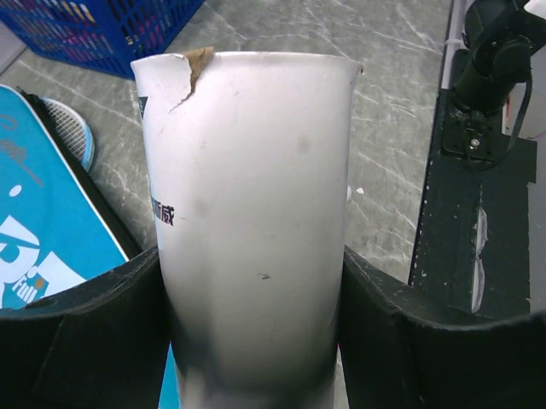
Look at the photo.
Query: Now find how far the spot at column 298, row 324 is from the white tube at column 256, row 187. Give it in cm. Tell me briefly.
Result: About 4.2 cm, straight-line.
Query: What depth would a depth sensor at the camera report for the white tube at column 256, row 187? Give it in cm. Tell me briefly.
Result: About 8.2 cm from the camera.
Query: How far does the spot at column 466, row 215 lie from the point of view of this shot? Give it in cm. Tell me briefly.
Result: About 38.7 cm from the camera.
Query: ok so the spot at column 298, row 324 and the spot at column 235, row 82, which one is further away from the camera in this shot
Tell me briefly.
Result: I think the spot at column 298, row 324.
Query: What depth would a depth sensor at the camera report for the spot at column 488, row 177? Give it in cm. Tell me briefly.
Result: About 40.5 cm.
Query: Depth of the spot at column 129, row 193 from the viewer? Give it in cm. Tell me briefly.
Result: The camera is 44.0 cm from the spot at column 129, row 193.
